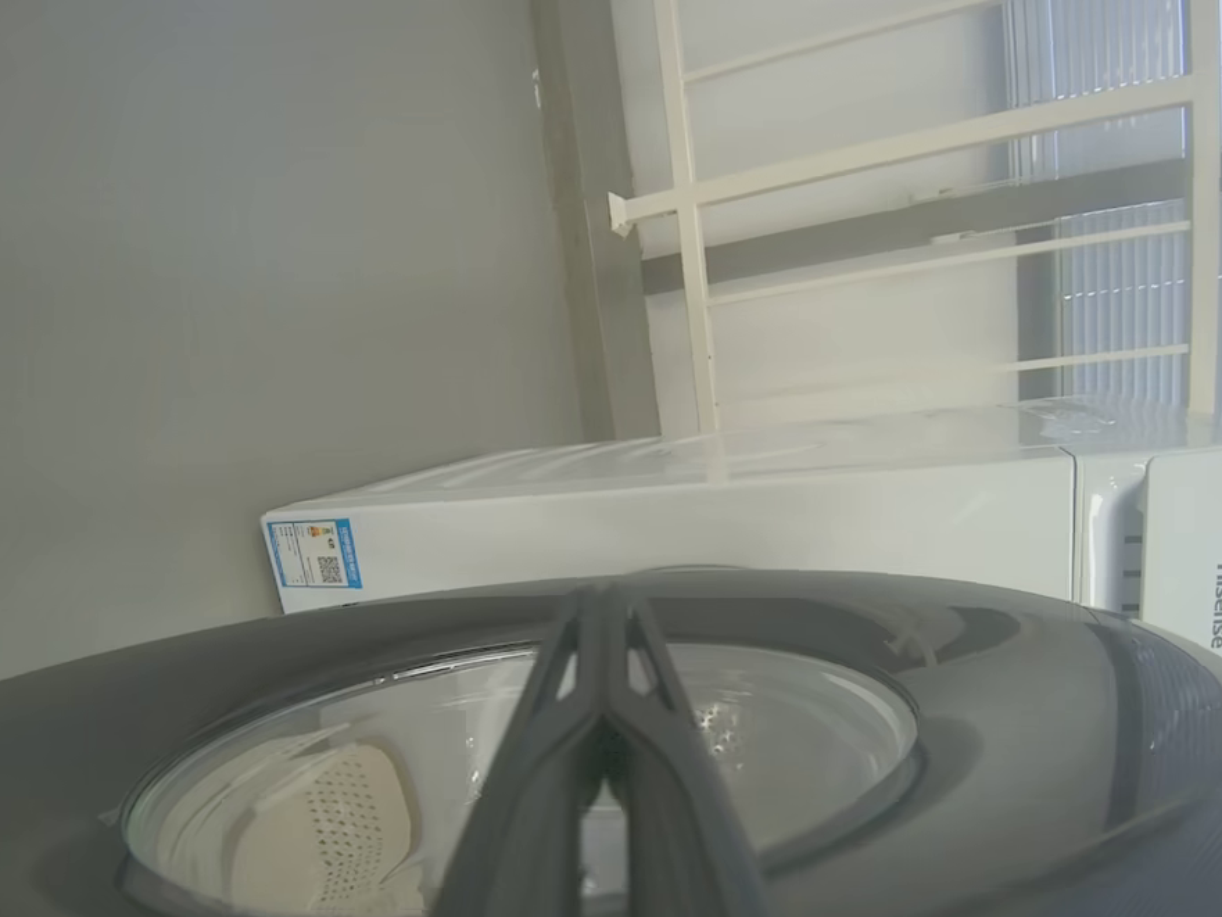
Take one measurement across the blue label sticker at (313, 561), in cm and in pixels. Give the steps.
True size ≈ 6.2 cm
Endpoints: (312, 521), (315, 587)
Apparent size = √((315 - 312)² + (587 - 521)²) = 66 px
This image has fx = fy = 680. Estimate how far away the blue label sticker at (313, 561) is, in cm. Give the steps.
Distance from the camera = focal length · true size / apparent size = 680 · 6.2 / 66 = 63.9 cm
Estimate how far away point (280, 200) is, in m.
0.666
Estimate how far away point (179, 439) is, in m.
0.568
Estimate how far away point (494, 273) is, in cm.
98.0
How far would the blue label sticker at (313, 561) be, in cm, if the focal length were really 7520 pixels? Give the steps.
Distance from the camera = focal length · true size / apparent size = 7520 · 6.2 / 66 = 706.4 cm
